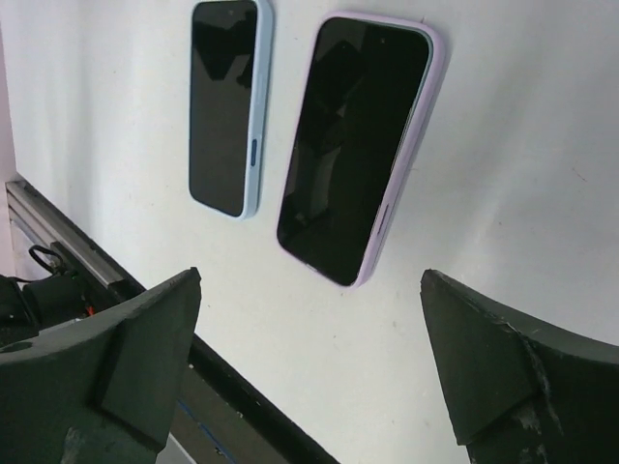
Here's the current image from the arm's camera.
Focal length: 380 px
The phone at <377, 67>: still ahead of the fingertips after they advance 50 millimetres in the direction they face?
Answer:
yes
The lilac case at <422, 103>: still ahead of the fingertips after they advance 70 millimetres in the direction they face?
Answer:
yes
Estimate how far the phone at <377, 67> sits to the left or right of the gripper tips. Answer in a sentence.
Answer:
To line the gripper up with the phone at <377, 67>, it needs to move 0.034 metres right.
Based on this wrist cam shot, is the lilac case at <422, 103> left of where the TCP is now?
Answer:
no
